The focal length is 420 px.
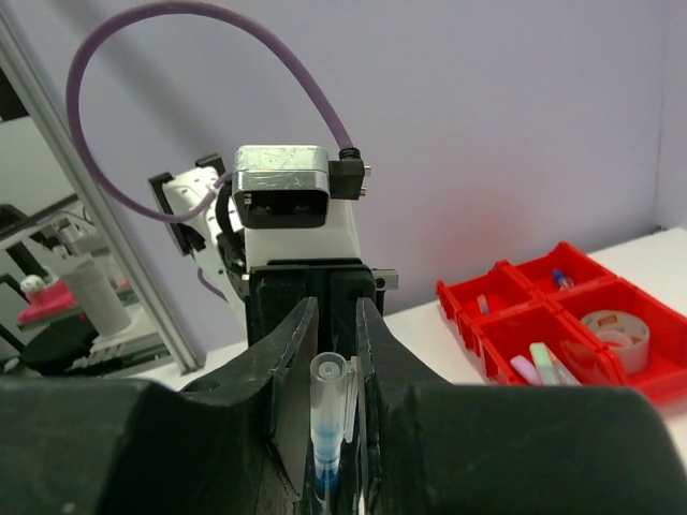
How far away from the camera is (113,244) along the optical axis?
0.723 meters

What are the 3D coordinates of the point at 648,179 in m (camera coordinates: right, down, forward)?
(0.602, -0.153, 0.849)

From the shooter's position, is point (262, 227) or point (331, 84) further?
point (331, 84)

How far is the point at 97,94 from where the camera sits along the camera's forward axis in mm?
639

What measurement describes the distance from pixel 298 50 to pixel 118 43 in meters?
0.265

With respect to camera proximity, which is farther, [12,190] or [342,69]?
[12,190]

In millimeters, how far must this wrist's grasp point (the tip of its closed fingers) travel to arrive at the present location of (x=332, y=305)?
53

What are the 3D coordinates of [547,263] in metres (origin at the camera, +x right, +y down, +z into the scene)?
(0.364, 0.016, 0.783)

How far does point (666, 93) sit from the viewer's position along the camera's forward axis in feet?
2.527

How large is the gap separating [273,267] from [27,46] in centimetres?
66.3

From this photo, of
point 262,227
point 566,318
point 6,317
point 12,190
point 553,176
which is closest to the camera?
point 262,227

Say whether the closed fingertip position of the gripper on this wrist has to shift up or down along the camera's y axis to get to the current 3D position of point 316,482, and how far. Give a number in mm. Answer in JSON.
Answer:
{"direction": "down", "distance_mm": 74}

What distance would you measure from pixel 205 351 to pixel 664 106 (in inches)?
39.76

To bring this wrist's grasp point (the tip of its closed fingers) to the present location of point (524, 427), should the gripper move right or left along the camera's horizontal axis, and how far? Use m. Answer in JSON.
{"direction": "right", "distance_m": 0.019}

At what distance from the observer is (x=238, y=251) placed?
34.8 centimetres

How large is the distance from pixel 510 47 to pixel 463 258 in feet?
1.274

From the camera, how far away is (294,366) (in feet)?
0.300

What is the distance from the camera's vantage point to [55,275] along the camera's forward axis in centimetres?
126.2

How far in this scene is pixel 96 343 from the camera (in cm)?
104.3

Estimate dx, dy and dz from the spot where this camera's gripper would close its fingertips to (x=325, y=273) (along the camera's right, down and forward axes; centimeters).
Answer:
(-0.8, -1.0, 5.9)

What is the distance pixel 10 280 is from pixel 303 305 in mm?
1911

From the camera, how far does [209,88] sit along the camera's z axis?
658 millimetres

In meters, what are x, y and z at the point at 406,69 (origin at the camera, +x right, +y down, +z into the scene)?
(0.088, -0.305, 0.690)

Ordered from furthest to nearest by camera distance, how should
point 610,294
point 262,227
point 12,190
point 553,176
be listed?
1. point 12,190
2. point 553,176
3. point 610,294
4. point 262,227

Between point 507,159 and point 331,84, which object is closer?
point 331,84

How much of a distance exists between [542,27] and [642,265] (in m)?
0.455

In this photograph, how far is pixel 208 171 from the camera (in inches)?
19.84
